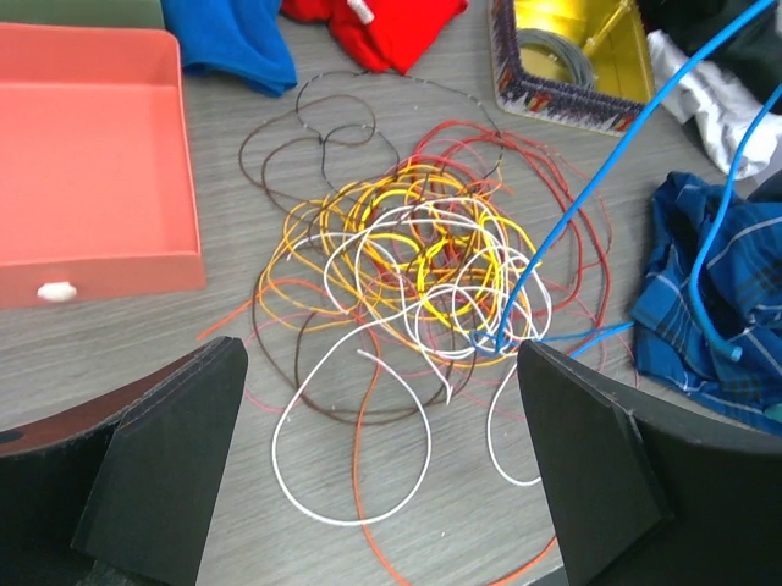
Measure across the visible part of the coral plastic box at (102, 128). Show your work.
True span ≈ 20.4 cm
Opposite edges: (102, 28), (102, 297)
Span in pixels = 297 - 28 = 269 px
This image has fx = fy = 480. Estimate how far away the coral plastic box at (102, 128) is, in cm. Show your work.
Distance = focal length · true span / span in pixels = 480 · 20.4 / 269 = 36.4 cm
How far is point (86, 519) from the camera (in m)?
0.07
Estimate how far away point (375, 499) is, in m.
0.35
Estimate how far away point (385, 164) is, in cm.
45.5
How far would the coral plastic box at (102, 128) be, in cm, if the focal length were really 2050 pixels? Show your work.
Distance = focal length · true span / span in pixels = 2050 · 20.4 / 269 = 155.5 cm
